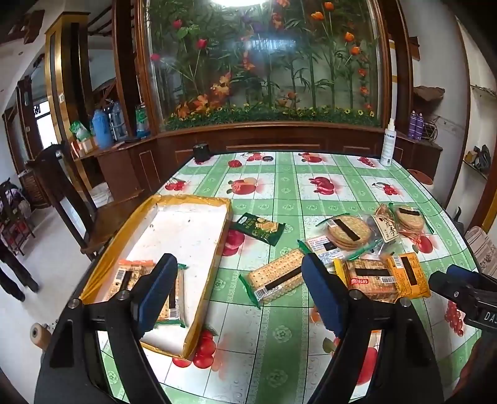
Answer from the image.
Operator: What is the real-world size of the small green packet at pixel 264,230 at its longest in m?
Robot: 0.085 meters.
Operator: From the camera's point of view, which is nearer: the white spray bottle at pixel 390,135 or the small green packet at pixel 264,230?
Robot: The small green packet.
